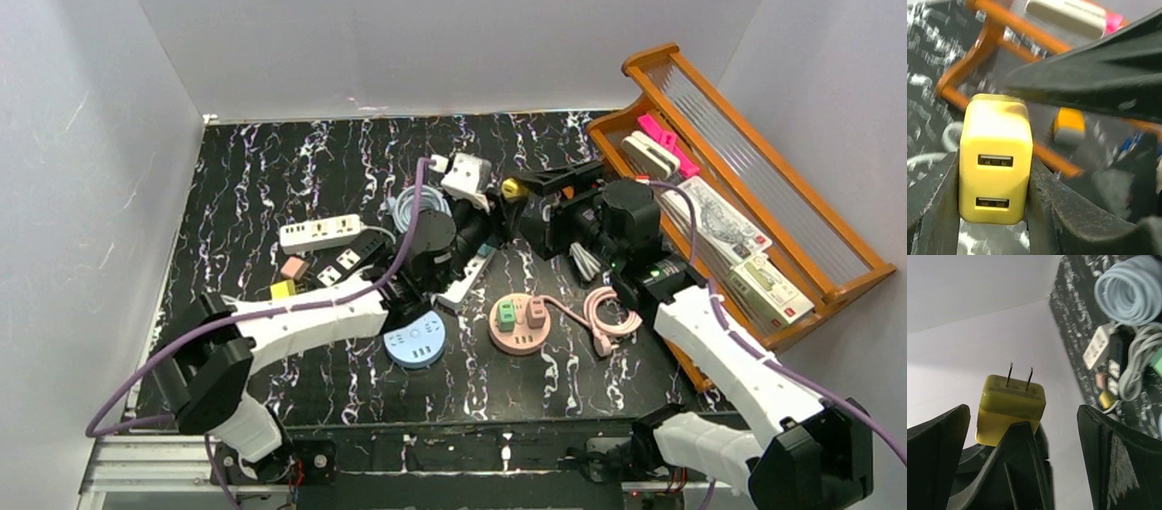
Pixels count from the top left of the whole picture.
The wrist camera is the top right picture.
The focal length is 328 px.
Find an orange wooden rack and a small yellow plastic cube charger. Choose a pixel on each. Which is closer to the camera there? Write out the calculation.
Orange wooden rack: pixel (978, 3), depth ≈ 40.3 cm
Small yellow plastic cube charger: pixel (995, 169), depth ≈ 11.5 cm
Depths: 11.5 < 40.3
Closer: small yellow plastic cube charger
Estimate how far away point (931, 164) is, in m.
0.430
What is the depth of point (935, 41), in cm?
57.6
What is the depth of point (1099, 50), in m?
0.133
